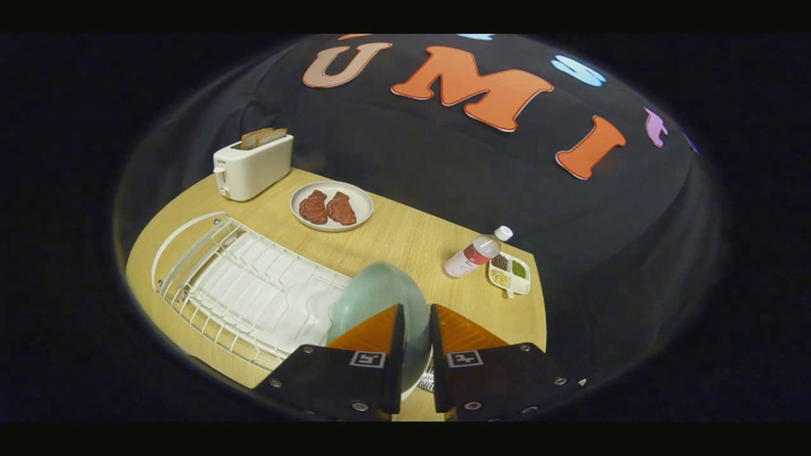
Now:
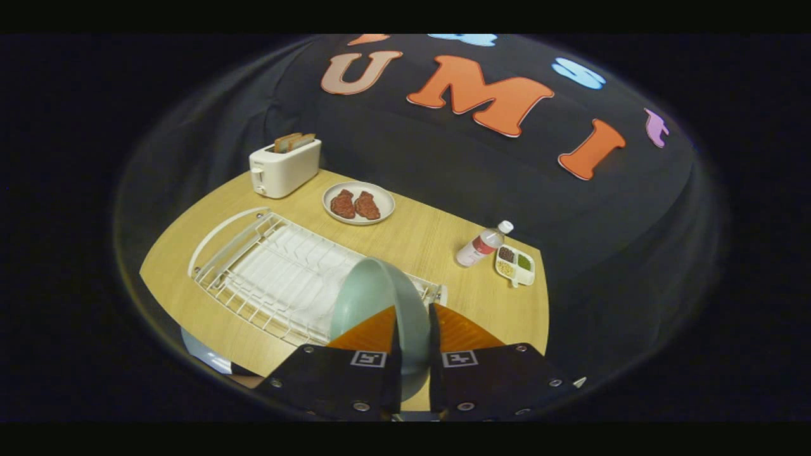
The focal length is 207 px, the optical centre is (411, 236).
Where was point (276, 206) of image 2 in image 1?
[240, 210]
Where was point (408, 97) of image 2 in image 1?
[393, 88]
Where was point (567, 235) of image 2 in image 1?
[562, 239]
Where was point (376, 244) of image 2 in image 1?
[351, 254]
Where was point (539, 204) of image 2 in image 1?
[534, 206]
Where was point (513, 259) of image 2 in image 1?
[507, 267]
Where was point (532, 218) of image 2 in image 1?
[526, 220]
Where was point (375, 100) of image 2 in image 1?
[357, 92]
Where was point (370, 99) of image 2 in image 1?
[352, 91]
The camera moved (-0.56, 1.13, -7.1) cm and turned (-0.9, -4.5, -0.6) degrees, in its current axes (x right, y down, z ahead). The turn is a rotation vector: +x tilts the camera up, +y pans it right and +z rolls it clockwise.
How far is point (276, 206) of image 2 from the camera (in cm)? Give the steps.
Same point in image 1: (240, 210)
Lens distortion: too large to triangulate
Depth ~ 45.9 cm
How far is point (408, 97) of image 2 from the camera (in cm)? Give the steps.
Same point in image 1: (393, 88)
Lens distortion: too large to triangulate
Depth ~ 41.9 cm
